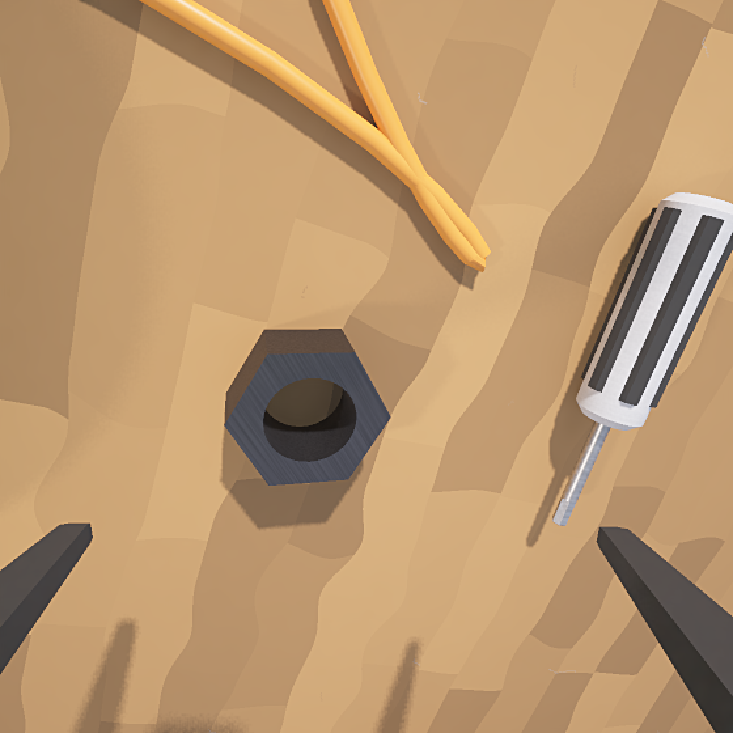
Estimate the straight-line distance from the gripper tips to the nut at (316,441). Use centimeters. 5.3 cm
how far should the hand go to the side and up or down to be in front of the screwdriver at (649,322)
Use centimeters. Right: 8.7 cm / up: 2.6 cm
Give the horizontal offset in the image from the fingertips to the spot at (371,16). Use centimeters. Right: 0.6 cm
